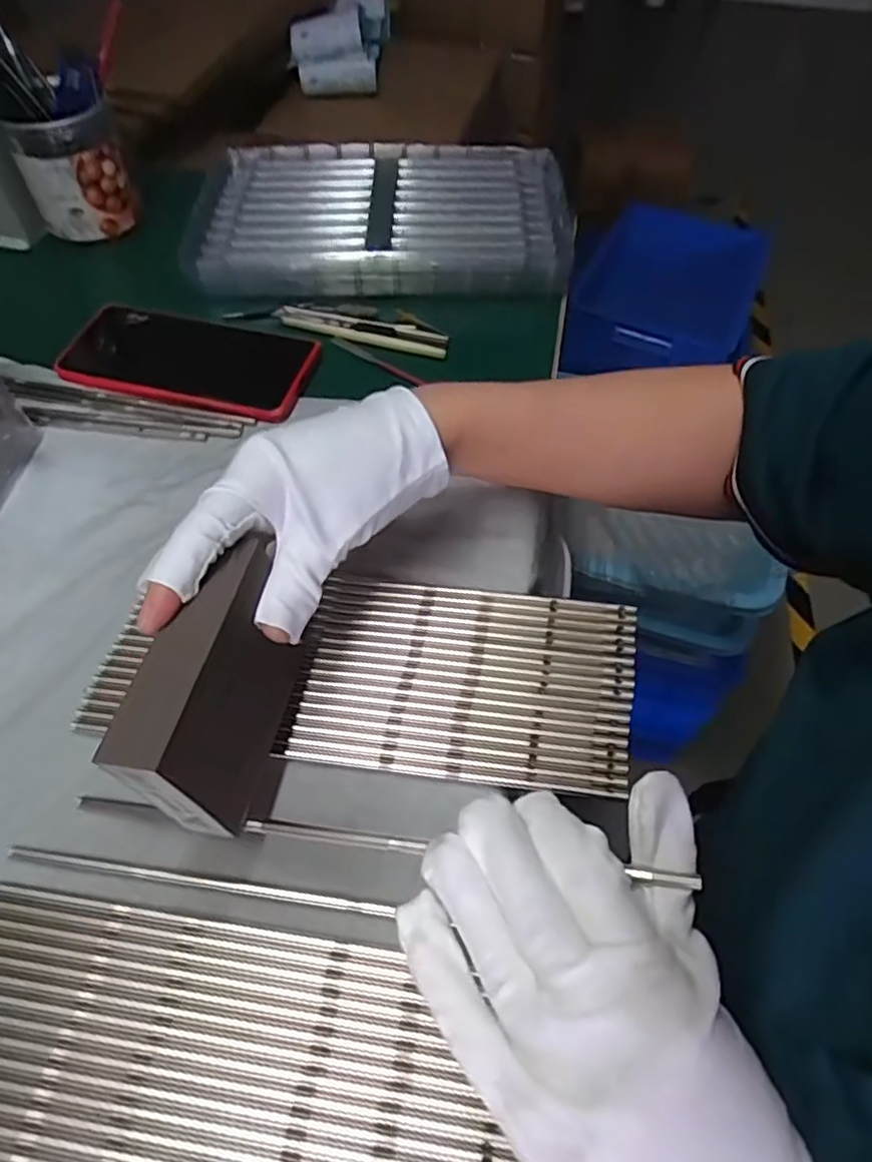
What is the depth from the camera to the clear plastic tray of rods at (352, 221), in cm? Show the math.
Edges: (188, 221), (574, 221)
Actual size across the line of sight ≈ 30.8 cm
Apparent size = 574 - 188 = 386 px
Focal length ≈ 670 px
Depth = focal length · actual size / apparent size = 670 · 30.8 / 386 = 53.5 cm
